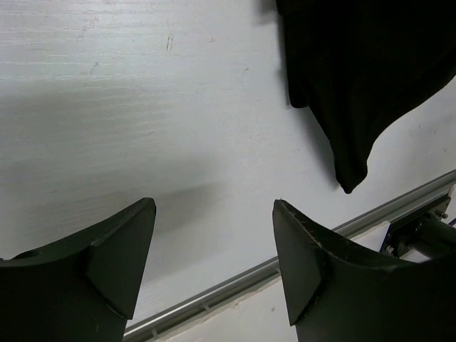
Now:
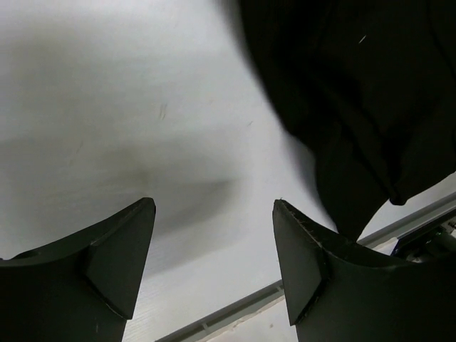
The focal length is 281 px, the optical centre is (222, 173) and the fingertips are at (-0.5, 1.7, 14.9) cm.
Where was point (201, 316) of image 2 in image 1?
[202, 292]
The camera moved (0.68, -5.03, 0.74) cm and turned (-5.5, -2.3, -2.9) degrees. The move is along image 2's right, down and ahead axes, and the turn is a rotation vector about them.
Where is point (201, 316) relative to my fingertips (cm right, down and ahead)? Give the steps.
Match in image 1: (202, 292)
Lens distortion: small
Corrected for the turn = (202, 292) rotated by (5.5, 2.3, 2.9) degrees = (209, 260)
Shift in y = 260 - 316 = -56 px
Pixels from centre = 260 - 173 = 87 px
Depth = (focal length * move down - pixels from centre * move ahead) / shift = (281 * (-5.03) - 87 * 0.74) / (-56) = (-1413.43 - 64.38) / (-56) = -1477.81 / (-56) = 26.4 cm
Right of the camera ≈ -2.0 cm
Down from the camera ≈ 13.6 cm
From the fingertips = (right, down, depth) - fingertips = (-2.0, 13.6, 26.4) - (-0.5, 1.7, 14.9) = (-1.5, 11.9, 11.5) cm
Between the fingers? no
